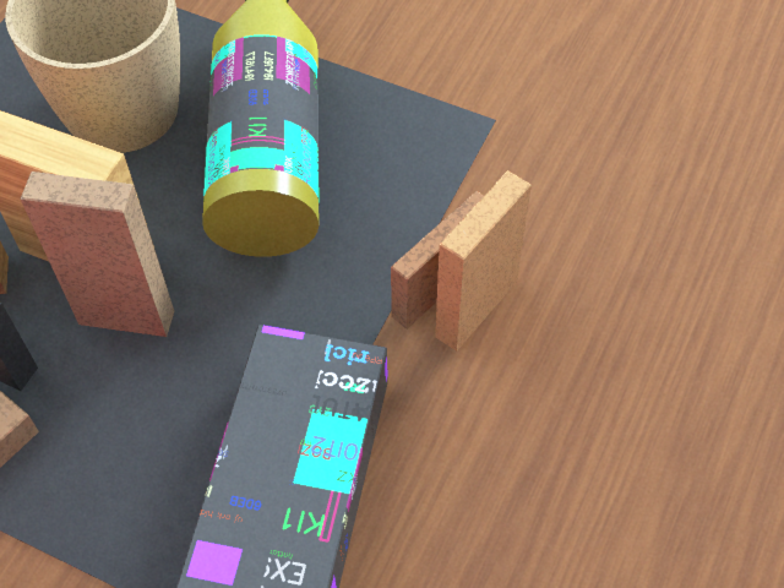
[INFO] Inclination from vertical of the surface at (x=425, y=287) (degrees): 0
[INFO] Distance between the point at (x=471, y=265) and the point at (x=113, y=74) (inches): 9.5
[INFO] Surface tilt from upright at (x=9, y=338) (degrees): 0
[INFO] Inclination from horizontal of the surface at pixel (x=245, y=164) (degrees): 10
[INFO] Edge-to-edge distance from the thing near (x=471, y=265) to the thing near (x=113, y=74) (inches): 8.6
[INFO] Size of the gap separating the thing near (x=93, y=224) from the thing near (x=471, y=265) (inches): 6.1
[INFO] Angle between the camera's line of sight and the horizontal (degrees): 58
